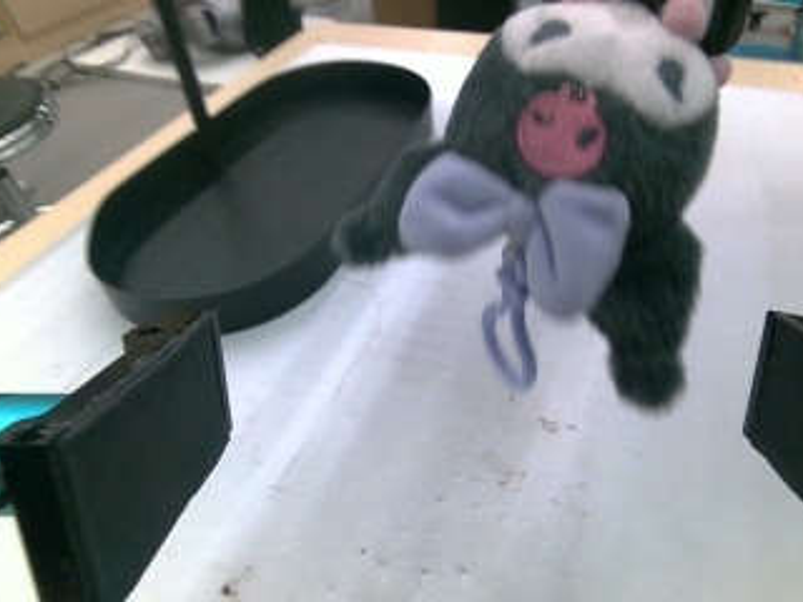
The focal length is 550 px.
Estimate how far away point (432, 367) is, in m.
0.271
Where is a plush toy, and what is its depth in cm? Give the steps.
Location: (563, 169)
Edge pixels: (457, 106), (700, 283)
Span in the image = √((700 - 457)² + (283 - 106)²) = 301 px
True span ≈ 6.8 cm
Distance from the camera = focal length · true span / span in the image = 550 · 6.8 / 301 = 12.4 cm
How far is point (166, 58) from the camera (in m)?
2.175
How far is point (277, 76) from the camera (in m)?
0.453
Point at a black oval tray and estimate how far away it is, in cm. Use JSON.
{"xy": [212, 232], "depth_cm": 35.7}
